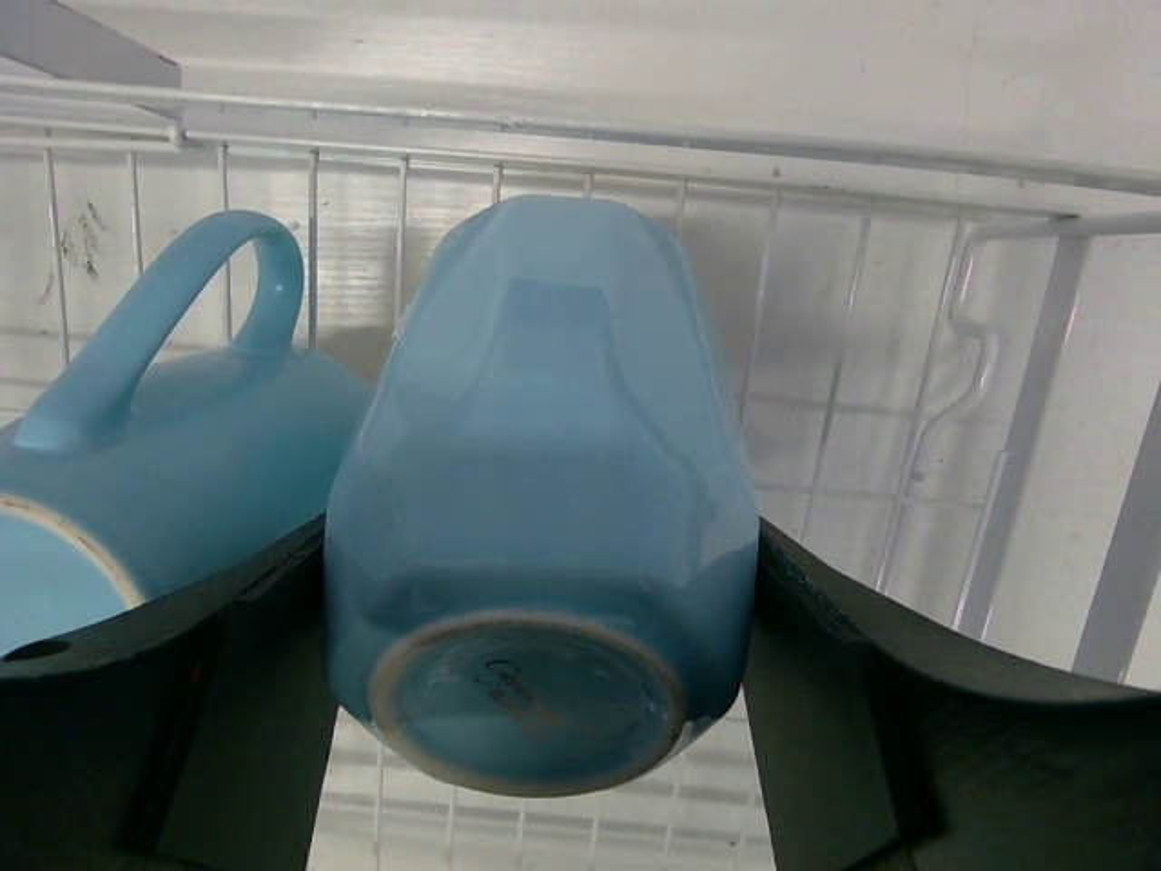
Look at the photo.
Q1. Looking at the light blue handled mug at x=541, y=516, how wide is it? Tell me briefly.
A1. Around 6.7cm, I'd say.

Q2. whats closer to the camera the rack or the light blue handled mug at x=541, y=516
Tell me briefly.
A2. The closer one is the light blue handled mug.

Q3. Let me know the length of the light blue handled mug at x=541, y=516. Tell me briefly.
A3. Probably 11.7cm.

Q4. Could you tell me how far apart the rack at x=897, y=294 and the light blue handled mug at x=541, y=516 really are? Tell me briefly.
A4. Approximately 19.5cm.

